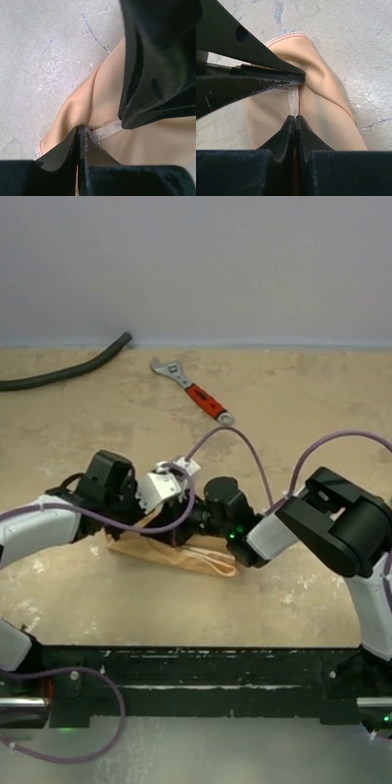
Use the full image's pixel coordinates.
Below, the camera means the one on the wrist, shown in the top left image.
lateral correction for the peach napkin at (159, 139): Right.
